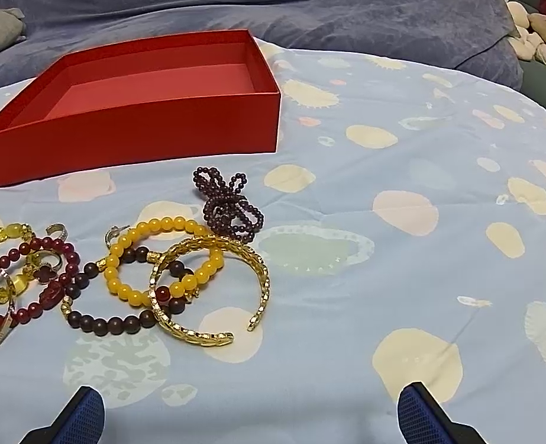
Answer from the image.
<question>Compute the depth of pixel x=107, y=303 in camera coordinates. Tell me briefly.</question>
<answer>Maybe 6.6 inches.</answer>
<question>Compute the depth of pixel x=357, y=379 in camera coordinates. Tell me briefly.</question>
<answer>Maybe 5.7 inches.</answer>
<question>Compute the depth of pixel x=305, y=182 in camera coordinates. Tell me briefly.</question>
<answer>Maybe 9.8 inches.</answer>
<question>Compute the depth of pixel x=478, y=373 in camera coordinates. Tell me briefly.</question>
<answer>Maybe 5.8 inches.</answer>
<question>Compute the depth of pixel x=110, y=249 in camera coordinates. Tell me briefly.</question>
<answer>Maybe 7.2 inches.</answer>
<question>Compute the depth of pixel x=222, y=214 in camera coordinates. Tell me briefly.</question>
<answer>Maybe 8.5 inches.</answer>
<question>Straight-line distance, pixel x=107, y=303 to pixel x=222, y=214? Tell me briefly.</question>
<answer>Roughly 3.3 inches in a straight line.</answer>
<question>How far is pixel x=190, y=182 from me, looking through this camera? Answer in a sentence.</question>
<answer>That's 9.6 inches.</answer>
